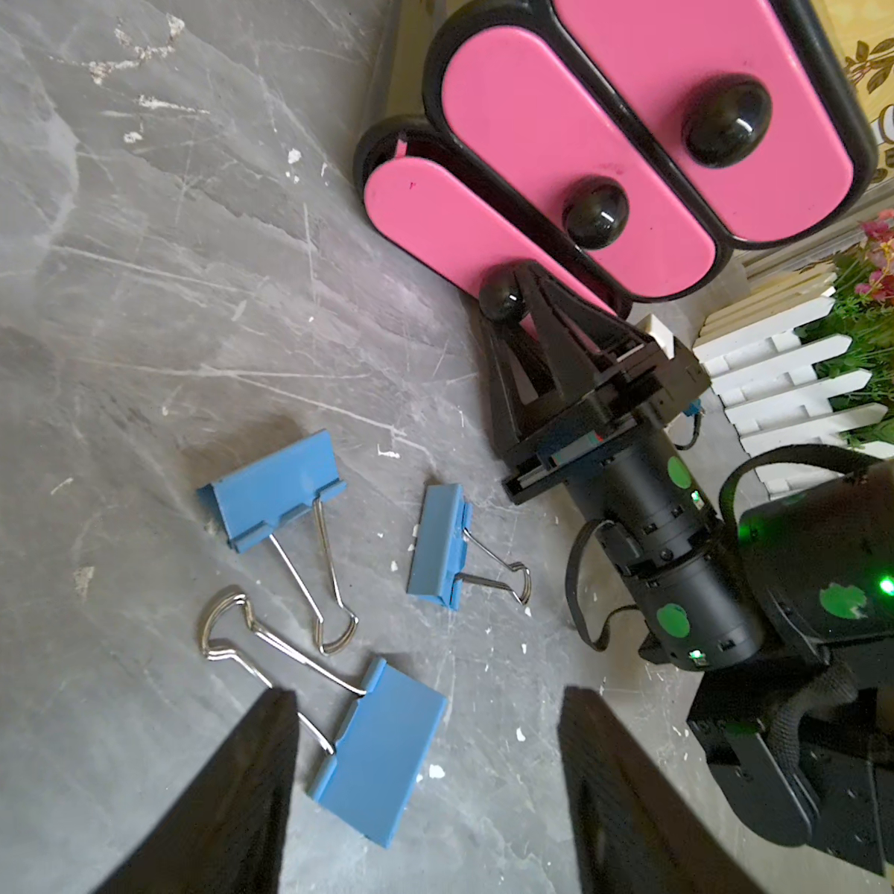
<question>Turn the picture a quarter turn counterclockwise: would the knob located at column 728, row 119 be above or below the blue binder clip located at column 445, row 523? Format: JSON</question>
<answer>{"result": "above"}</answer>
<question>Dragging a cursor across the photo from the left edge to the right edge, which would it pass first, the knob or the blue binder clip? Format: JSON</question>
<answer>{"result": "the blue binder clip"}</answer>
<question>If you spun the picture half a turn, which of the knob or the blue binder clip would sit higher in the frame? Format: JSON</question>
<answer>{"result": "the blue binder clip"}</answer>
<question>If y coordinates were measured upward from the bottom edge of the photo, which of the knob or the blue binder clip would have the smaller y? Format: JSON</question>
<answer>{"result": "the blue binder clip"}</answer>
